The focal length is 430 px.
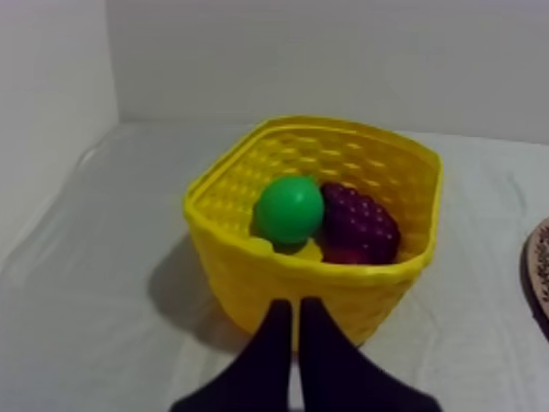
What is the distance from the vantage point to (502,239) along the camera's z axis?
1.438 feet

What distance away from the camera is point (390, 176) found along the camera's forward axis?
42.5 cm

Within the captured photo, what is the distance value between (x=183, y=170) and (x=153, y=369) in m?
0.301

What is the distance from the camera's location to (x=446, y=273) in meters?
0.399

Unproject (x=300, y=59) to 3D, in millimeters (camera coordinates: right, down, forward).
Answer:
(39, -223, 618)

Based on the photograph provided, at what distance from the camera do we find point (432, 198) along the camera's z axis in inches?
13.21

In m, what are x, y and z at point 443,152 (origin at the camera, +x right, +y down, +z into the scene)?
(0.255, -0.081, 0.604)

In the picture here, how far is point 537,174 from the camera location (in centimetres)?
55.8

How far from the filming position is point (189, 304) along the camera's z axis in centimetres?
36.8

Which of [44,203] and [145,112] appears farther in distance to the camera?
[145,112]

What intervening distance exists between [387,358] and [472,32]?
51.4 cm

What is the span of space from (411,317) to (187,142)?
0.406 metres

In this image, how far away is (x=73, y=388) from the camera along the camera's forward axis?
0.289 meters

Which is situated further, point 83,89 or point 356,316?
point 83,89

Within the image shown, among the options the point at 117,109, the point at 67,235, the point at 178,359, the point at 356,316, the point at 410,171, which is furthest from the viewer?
the point at 117,109

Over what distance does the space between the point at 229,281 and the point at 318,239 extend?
0.143m

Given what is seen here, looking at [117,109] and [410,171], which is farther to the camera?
[117,109]

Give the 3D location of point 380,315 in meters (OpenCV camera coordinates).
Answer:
(0.076, 0.078, 0.290)

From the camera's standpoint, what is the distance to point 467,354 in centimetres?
31.8

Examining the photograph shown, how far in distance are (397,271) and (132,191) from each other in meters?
0.369

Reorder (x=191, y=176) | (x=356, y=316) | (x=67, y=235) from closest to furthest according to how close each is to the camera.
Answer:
1. (x=356, y=316)
2. (x=67, y=235)
3. (x=191, y=176)

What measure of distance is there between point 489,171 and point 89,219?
1.788 feet

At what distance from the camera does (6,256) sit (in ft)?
1.332
